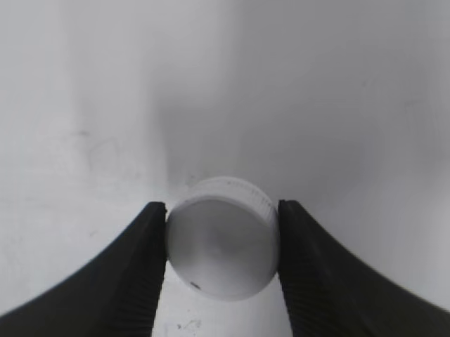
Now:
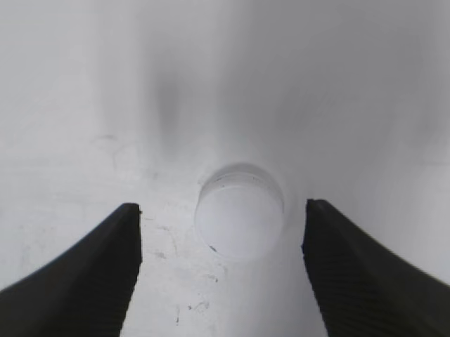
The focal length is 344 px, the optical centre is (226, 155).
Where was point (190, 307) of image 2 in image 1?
[179, 326]
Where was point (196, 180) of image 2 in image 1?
[183, 180]
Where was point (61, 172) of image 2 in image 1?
[29, 173]
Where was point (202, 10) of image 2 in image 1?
out of view
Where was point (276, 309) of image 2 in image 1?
[277, 327]
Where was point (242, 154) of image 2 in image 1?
[234, 149]
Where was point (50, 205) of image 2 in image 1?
[19, 211]
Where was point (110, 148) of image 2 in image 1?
[83, 144]
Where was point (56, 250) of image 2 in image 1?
[27, 263]
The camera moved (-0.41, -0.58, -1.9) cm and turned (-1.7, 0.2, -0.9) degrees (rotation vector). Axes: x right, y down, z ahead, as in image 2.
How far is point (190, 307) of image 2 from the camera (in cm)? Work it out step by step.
Same point in image 1: (179, 326)
Lens distortion: small
With the camera's turn undone = (179, 326) rotated by (1.7, -0.2, 0.9) degrees = (176, 313)
Disparity in x = 176 - 190 = -14 px
Pixels from centre = 176 - 226 = -50 px
Depth = (focal length · move right - pixels from centre · move ahead) / disparity = (344 · (-0.41) - (-50) · (-1.9)) / (-14) = (-141.04 - 95) / (-14) = -236.04 / (-14) = 16.9 cm
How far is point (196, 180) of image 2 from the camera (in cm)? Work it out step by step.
Same point in image 1: (183, 180)
Lens distortion: small
With the camera's turn undone = (183, 180) rotated by (1.7, -0.2, 0.9) degrees = (182, 169)
Disparity in x = 182 - 196 = -14 px
Pixels from centre = 182 - 226 = -44 px
Depth = (focal length · move right - pixels from centre · move ahead) / disparity = (344 · (-0.41) - (-44) · (-1.9)) / (-14) = (-141.04 - 83.6) / (-14) = -224.64 / (-14) = 16.0 cm
